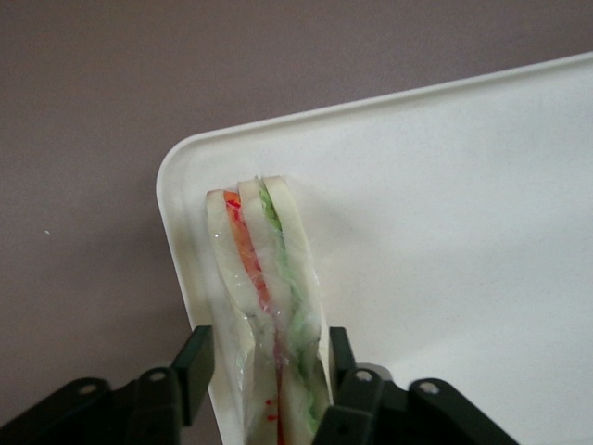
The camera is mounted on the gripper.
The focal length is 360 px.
From where the picture was taken, the point at x=133, y=301 is about 0.24 m away.
A string stretched from the point at x=443, y=193 to the point at x=223, y=349 would measure 0.17 m.
The vector from the point at x=263, y=267 to the point at x=82, y=116 has a length of 0.15 m.
Along the camera's viewing axis, the point at x=23, y=262 is 0.24 m out.
